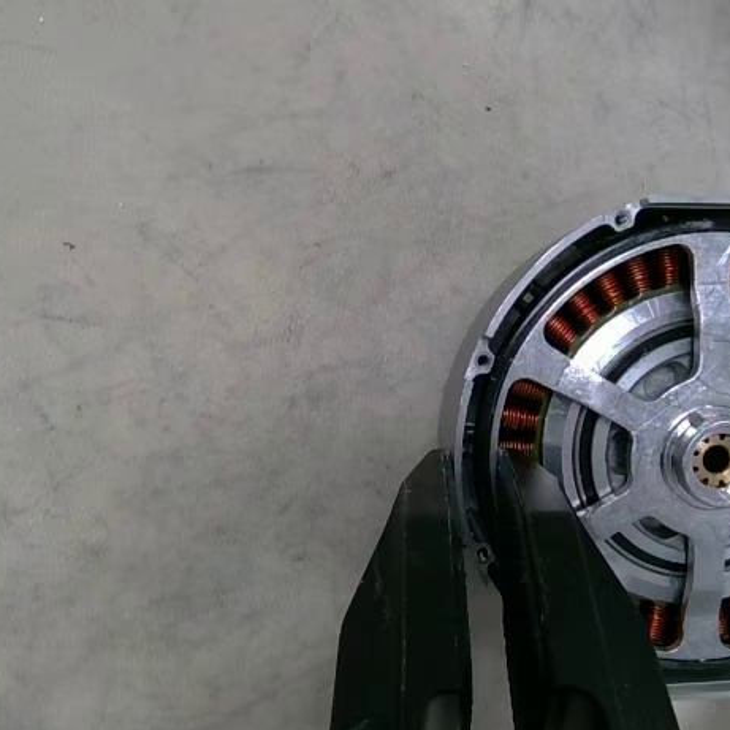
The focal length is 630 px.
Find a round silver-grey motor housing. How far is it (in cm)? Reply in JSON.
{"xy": [702, 363], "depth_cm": 9.3}
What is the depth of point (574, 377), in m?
0.096
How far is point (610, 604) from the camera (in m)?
0.067
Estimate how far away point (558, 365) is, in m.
0.097
